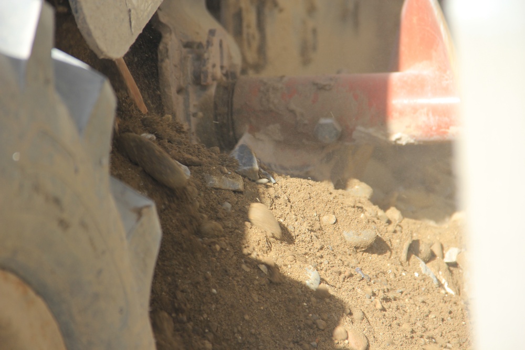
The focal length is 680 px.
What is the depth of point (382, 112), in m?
1.773
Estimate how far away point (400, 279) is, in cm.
155.9
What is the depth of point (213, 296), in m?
1.211
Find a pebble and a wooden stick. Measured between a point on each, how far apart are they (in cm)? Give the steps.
Pebble: at (153, 160), depth ≈ 128.5 cm
Wooden stick: at (130, 85), depth ≈ 145.1 cm
Gap across the image ≈ 18.1 cm
Depth gap = 145.1 − 128.5 = 16.6 cm
Straight-line distance = √(gap across the image² + depth gap²) = √(18.1² + 16.6²) = 24.6 cm
